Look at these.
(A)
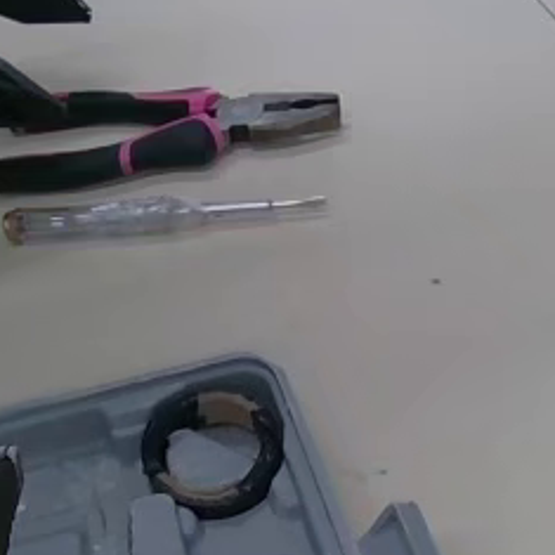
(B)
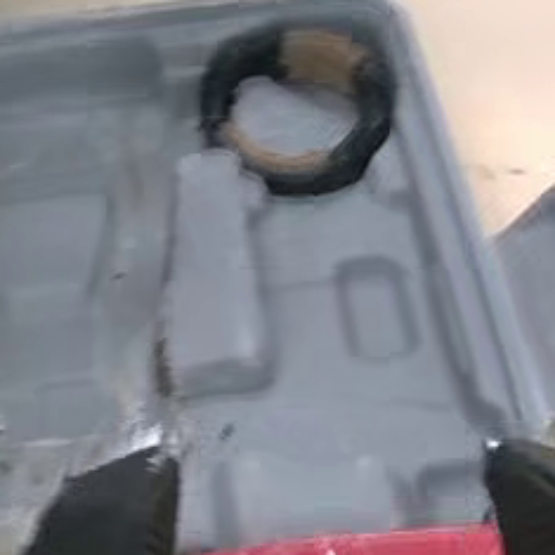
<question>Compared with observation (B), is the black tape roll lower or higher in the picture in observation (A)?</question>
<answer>Lower</answer>
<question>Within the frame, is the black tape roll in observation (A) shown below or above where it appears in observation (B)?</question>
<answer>Below</answer>
